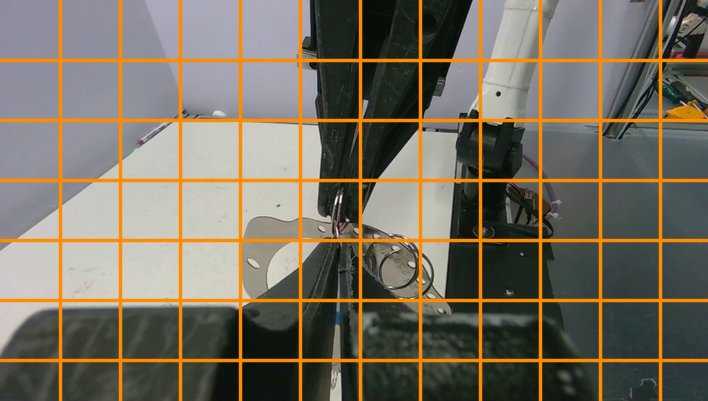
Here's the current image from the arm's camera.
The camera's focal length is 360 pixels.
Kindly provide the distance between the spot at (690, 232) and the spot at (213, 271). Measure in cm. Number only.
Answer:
68.1
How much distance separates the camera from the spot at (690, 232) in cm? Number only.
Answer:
50.6
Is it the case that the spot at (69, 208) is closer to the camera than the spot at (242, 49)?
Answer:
yes
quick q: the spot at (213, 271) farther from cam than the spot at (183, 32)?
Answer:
no
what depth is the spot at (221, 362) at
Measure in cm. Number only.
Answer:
3.5
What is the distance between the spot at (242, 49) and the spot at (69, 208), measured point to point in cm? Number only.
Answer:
49.9
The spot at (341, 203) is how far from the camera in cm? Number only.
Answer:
15.1
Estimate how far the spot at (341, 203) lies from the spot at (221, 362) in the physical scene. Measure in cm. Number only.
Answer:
11.7
